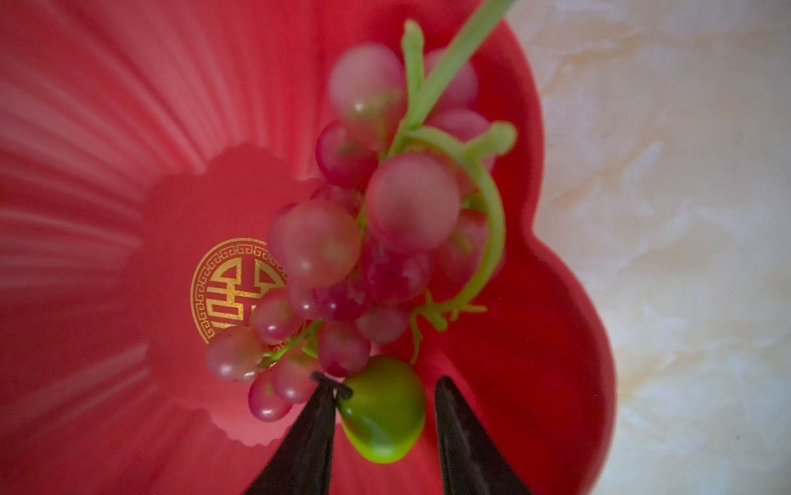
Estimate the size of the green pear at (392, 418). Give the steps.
True size: about 2.9 cm
Edges: (355, 374), (413, 444)
Size in the image = sqrt((413 - 355)^2 + (444 - 374)^2) = 91 px
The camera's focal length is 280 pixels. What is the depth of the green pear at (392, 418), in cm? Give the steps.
Depth = focal length * true size / size in the image = 280 * 2.9 / 91 = 8.9 cm
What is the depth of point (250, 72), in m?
0.100
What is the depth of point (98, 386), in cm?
13.3
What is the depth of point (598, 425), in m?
0.069
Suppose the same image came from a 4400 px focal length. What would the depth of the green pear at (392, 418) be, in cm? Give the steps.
Depth = focal length * true size / size in the image = 4400 * 2.9 / 91 = 140.2 cm
